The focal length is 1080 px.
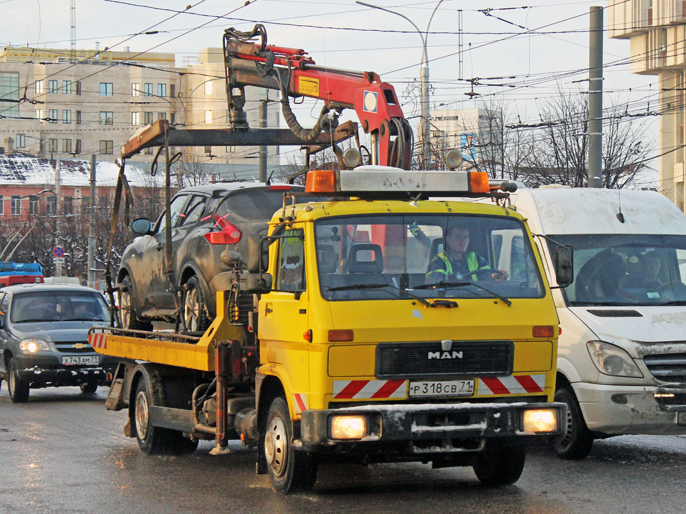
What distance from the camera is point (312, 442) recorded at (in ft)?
23.4

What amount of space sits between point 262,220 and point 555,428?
369 cm

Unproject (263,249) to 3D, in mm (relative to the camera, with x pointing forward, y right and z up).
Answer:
(8064, -594, 55)

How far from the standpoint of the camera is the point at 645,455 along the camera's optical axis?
9993 millimetres

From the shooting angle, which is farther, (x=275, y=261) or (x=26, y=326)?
(x=26, y=326)

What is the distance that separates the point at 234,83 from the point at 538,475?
27.8 ft

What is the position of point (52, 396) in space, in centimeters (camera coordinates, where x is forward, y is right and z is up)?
(1762, -473, -227)

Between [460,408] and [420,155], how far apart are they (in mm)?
23038

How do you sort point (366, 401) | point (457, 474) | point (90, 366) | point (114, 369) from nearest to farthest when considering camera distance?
point (366, 401), point (457, 474), point (114, 369), point (90, 366)

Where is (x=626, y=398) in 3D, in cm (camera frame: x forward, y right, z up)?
(903, 236, -118)

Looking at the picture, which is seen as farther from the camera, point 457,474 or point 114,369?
point 114,369

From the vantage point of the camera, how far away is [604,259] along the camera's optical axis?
33.4 ft

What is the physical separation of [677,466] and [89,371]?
995 cm

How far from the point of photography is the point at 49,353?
16.4 meters

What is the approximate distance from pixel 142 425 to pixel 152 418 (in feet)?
1.55

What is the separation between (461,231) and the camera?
7779 millimetres

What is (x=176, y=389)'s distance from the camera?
10238 mm

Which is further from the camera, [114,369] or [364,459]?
[114,369]

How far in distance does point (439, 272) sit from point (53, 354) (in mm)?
10260

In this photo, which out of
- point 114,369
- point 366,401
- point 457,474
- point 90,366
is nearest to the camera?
point 366,401

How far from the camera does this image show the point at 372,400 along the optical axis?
285 inches

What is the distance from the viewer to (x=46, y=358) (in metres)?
16.3

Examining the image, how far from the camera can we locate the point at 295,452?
758 cm
